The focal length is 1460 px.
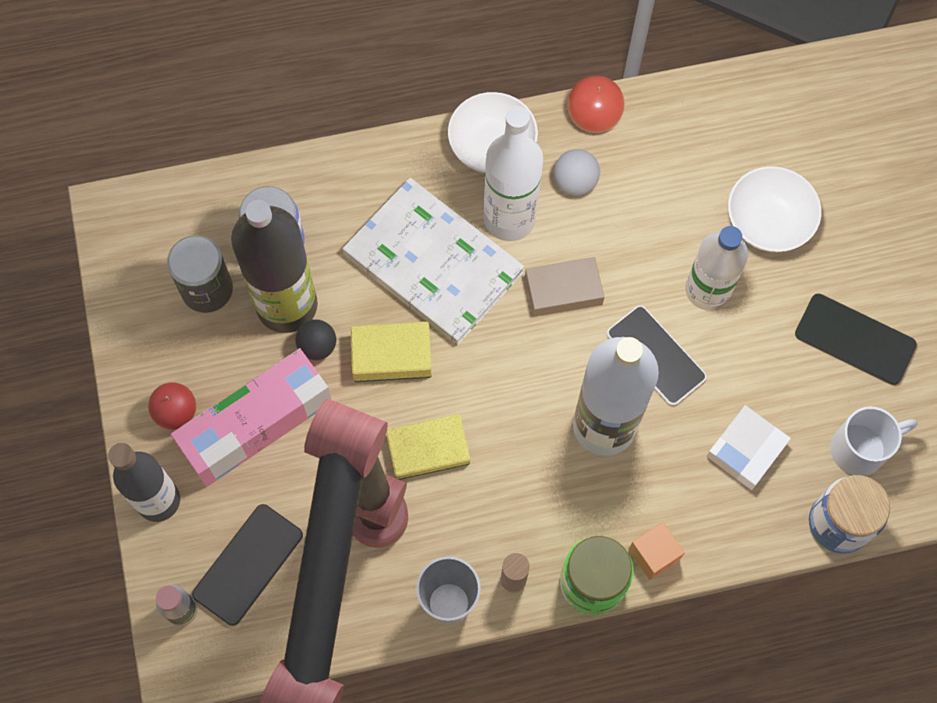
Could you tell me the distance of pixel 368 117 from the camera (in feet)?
9.746

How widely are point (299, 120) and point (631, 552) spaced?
1382mm

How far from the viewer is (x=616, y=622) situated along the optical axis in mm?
2634

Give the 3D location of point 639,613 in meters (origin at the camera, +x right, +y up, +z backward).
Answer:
(0.310, -0.474, -2.639)

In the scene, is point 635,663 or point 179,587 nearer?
point 179,587

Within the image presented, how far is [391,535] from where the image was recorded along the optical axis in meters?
1.918

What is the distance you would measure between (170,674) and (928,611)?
1435 mm

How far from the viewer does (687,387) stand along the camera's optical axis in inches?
79.38

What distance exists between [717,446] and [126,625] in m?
1.216

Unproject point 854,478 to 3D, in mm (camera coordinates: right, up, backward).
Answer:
(496, -163, -1872)

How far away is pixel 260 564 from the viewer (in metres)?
1.931

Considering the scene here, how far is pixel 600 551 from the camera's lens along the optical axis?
1843 millimetres

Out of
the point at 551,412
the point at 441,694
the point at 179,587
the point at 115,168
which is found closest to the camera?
the point at 179,587

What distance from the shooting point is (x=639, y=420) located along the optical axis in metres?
1.880

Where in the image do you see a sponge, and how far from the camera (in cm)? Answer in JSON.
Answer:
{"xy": [390, 351], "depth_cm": 199.8}

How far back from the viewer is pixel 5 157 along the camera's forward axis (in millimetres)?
2936

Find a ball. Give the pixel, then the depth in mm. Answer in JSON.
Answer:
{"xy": [576, 172], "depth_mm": 2063}

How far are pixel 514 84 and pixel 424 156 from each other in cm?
91.1

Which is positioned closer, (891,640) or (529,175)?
(529,175)
